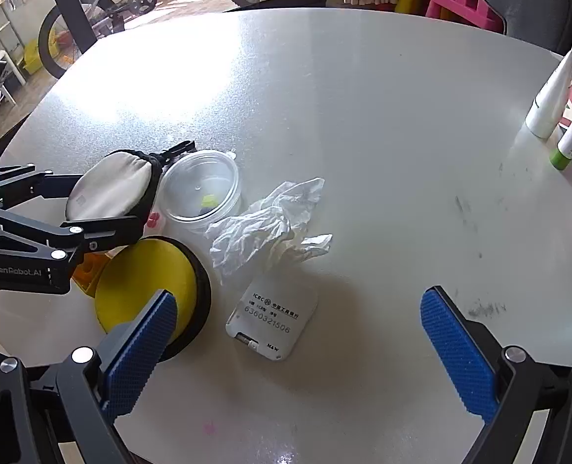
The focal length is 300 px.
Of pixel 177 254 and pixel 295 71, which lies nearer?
pixel 177 254

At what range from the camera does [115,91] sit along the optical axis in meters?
0.32

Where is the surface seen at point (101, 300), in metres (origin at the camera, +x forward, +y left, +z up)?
(0.161, 0.115, -0.045)

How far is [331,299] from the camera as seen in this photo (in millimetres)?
173

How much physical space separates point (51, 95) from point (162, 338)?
0.54 m

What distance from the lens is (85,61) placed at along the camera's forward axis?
411 mm

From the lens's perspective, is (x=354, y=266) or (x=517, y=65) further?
(x=517, y=65)

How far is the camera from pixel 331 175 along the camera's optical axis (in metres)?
0.21

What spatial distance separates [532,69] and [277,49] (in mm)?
333

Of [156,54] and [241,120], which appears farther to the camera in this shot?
[156,54]

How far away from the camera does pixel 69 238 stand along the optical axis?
12.6 centimetres

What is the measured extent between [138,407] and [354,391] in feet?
0.43

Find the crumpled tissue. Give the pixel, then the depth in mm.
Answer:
(270, 223), 159 mm

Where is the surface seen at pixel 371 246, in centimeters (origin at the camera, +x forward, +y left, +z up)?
(18.4, -5.3, -1.0)

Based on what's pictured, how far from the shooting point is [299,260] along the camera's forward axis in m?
0.16

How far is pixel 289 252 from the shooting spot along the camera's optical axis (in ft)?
0.52

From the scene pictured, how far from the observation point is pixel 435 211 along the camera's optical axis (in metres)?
0.19

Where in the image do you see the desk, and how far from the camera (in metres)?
[396, 110], 0.235 metres

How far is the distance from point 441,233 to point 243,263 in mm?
127
